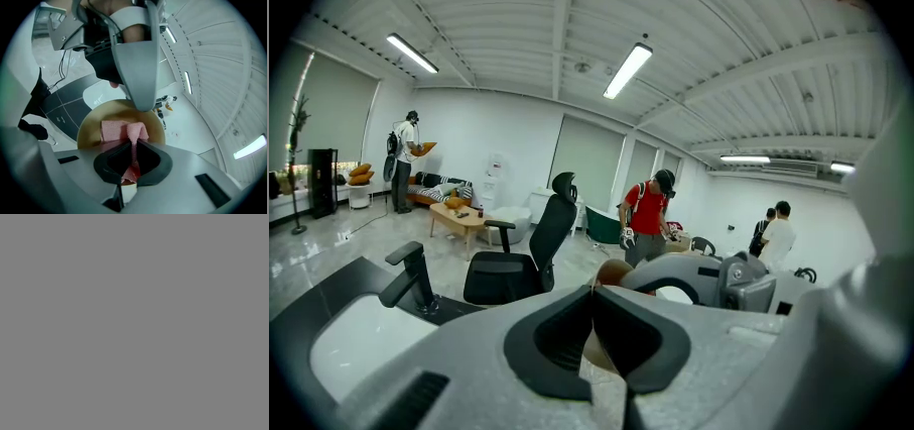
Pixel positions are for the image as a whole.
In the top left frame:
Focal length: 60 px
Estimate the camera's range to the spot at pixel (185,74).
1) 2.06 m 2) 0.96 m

1

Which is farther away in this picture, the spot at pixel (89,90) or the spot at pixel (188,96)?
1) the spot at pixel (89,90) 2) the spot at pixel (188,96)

2

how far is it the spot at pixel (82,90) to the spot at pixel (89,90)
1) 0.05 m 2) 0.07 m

1

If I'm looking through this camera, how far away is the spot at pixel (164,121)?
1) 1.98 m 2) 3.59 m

2

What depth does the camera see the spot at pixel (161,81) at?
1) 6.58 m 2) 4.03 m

2

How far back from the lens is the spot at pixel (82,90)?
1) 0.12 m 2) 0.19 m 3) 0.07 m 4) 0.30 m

4

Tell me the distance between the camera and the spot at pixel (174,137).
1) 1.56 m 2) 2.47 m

2

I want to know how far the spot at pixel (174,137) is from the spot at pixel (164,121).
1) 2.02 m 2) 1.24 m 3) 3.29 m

2

